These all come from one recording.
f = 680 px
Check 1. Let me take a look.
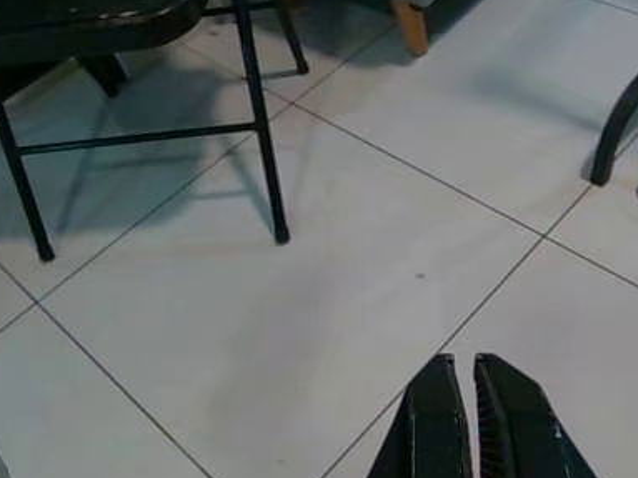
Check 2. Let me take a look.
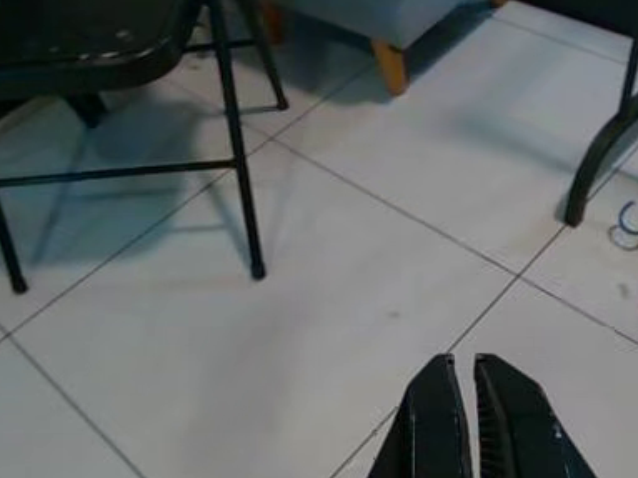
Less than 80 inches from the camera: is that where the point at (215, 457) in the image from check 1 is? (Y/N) Y
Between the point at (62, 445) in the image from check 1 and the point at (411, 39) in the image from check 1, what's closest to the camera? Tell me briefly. The point at (62, 445) in the image from check 1 is the nearer one.
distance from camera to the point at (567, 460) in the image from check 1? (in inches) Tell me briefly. Roughly 3.0 inches from the viewpoint.
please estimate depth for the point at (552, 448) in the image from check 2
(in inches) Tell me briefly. Roughly 3.1 inches.
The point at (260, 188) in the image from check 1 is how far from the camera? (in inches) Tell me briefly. Its depth is about 44.7 inches.
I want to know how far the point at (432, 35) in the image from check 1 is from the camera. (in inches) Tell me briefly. It's 51.1 inches away.
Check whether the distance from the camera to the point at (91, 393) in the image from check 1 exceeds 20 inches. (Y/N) Y
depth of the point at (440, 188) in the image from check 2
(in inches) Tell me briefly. 43.7 inches, roughly.
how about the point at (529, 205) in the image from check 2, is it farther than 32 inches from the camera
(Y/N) Y
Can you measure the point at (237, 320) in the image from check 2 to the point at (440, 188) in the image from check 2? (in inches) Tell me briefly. My estimate is 15.3 inches.
